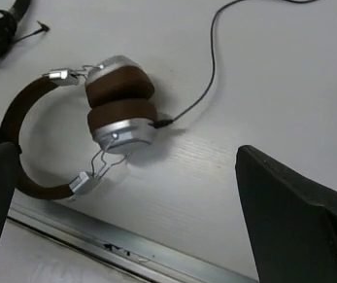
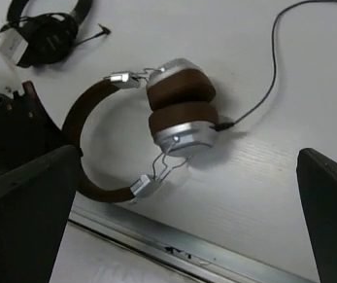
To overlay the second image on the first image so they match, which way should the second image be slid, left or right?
left

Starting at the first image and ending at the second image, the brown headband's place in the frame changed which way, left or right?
right

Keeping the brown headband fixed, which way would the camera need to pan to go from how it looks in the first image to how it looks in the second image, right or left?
left

